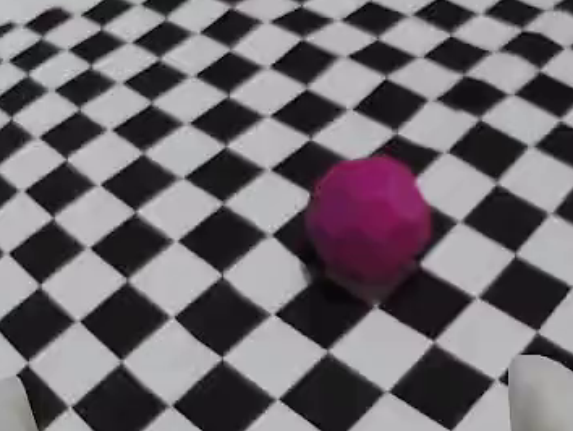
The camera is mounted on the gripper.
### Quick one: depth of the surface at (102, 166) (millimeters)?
293 millimetres

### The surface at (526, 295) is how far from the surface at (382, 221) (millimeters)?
49 millimetres

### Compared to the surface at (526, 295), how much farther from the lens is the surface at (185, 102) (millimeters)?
73 millimetres

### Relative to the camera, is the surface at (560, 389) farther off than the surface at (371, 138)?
no

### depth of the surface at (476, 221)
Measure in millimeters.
262 millimetres

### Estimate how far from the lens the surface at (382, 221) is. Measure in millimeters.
229 millimetres

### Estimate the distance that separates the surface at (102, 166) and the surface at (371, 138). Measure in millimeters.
91 millimetres

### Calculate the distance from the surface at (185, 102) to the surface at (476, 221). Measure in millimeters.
115 millimetres

